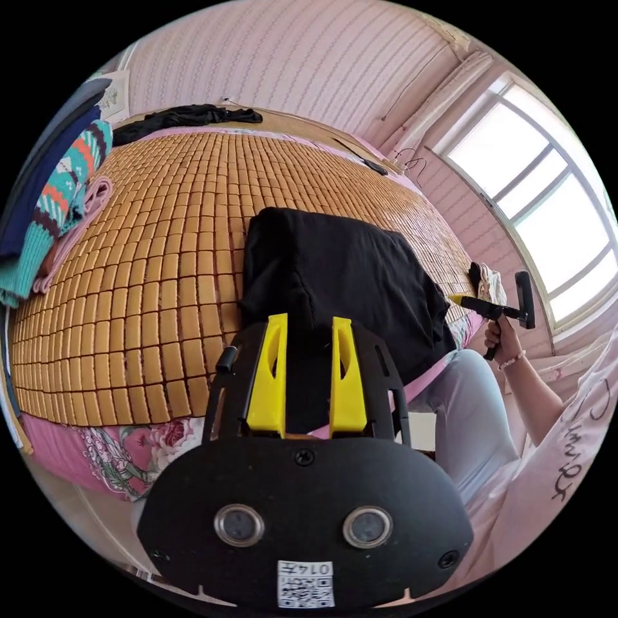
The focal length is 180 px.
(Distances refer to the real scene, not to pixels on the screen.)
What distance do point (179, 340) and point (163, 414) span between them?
0.093m

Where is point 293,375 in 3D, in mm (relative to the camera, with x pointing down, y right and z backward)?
(77, -22, -223)

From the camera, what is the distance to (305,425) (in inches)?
8.26

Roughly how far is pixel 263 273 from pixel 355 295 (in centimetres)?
15.4

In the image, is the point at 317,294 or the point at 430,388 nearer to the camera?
the point at 317,294

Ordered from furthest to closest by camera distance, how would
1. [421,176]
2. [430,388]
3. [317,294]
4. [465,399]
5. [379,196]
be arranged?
[421,176] > [379,196] > [430,388] > [465,399] > [317,294]

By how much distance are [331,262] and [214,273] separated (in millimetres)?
187

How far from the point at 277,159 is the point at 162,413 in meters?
0.728

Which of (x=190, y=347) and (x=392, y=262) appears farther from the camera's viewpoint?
(x=392, y=262)

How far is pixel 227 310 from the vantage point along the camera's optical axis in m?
0.234

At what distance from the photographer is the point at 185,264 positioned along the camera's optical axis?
8.84 inches

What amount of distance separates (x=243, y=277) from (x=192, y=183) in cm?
30.5

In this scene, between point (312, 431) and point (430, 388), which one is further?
point (430, 388)

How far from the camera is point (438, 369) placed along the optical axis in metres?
0.413

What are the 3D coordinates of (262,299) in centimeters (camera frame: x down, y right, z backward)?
(-2.1, -6.6, -23.8)

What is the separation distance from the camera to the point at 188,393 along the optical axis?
170 mm

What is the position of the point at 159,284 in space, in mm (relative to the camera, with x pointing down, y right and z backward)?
(-42, -214, -199)

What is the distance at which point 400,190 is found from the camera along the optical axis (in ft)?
2.925

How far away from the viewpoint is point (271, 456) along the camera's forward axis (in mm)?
46

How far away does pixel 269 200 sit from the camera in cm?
36.7

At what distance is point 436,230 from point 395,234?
2.218ft

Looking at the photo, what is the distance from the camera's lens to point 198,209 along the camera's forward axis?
0.902ft

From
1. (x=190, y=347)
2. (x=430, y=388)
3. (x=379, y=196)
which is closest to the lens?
(x=190, y=347)
